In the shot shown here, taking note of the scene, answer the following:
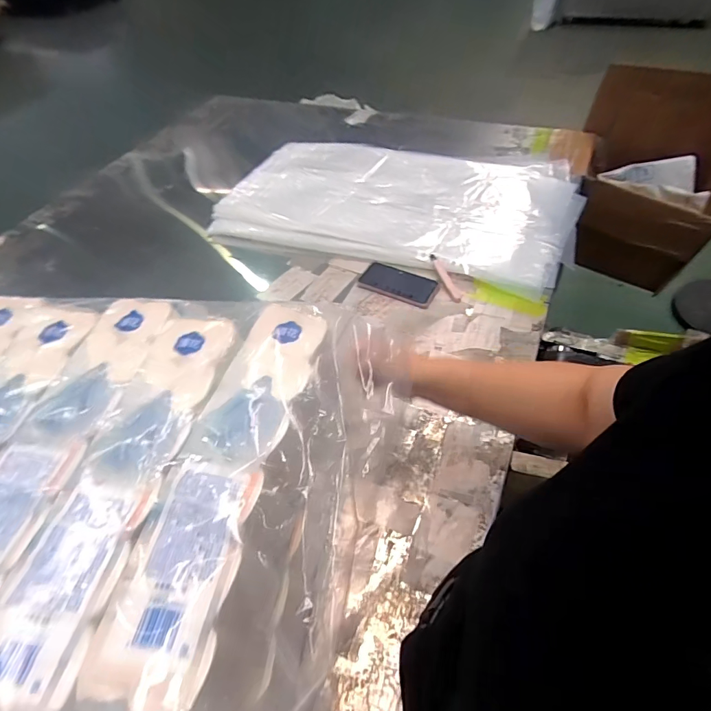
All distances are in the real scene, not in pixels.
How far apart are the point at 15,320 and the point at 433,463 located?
0.590 metres

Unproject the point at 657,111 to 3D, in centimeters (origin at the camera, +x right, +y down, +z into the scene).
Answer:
(81.6, -65.8, 111.2)

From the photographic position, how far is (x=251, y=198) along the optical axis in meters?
1.092

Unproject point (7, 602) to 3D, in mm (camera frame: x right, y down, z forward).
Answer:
(-267, 190, 321)

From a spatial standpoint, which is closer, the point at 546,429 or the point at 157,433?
the point at 157,433

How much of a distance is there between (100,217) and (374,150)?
748mm

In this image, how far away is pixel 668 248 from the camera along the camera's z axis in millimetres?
1073

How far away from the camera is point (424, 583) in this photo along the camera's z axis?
1.707 ft

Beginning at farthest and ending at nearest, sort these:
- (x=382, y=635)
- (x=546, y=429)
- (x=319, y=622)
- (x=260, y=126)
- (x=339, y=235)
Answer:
1. (x=260, y=126)
2. (x=339, y=235)
3. (x=382, y=635)
4. (x=546, y=429)
5. (x=319, y=622)

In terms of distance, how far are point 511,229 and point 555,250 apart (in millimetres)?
107

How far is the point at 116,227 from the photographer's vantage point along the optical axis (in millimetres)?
1114

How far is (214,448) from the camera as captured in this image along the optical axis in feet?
1.268

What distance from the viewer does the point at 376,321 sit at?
81.9 cm

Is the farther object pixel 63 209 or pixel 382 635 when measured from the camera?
pixel 63 209

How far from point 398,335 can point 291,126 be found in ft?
3.440

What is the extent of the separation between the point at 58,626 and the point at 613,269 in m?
1.332

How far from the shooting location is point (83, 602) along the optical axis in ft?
1.045

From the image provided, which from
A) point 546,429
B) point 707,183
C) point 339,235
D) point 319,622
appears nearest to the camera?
point 319,622

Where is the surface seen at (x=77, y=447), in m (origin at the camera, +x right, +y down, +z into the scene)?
(-0.267, 0.089, 0.404)

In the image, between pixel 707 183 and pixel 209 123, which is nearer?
pixel 707 183

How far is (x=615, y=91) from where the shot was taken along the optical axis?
3.496 ft

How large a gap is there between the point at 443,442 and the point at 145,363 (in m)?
0.435

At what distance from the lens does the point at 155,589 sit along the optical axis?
1.043 feet
